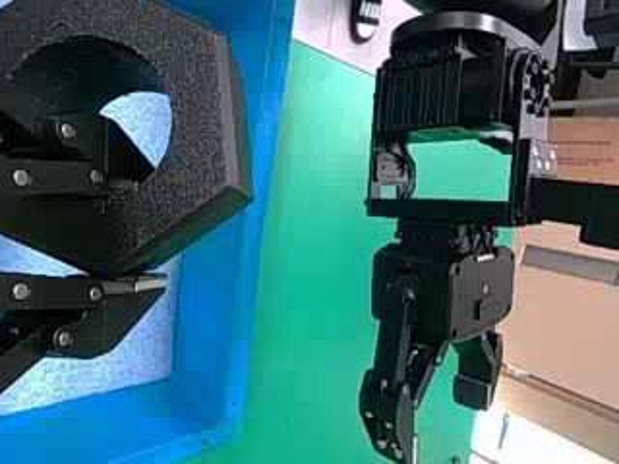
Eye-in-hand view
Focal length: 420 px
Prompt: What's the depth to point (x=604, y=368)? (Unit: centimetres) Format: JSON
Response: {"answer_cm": 188.9}

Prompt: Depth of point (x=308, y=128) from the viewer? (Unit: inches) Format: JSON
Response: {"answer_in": 18.8}

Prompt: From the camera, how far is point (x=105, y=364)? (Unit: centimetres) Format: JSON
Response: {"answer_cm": 36.9}

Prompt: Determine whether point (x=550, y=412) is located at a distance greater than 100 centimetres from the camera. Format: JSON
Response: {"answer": true}

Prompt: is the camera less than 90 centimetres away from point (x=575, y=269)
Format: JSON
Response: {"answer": false}

